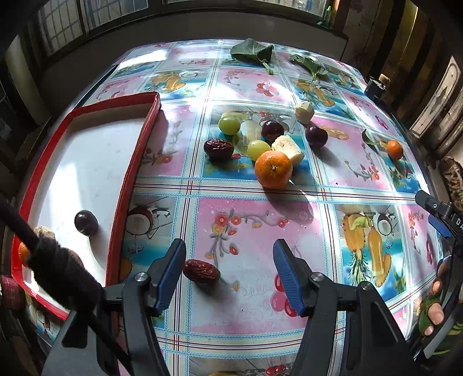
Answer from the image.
[request] Viewed in portrait after a clockwise quarter-turn, does the red-rimmed white tray at (89, 162) lie toward the top or bottom?
[reply] Top
[request] Which way should the red-rimmed white tray at (89, 162) be pushed to move it toward the nearest side edge of the photo, right or left?
[reply] Left
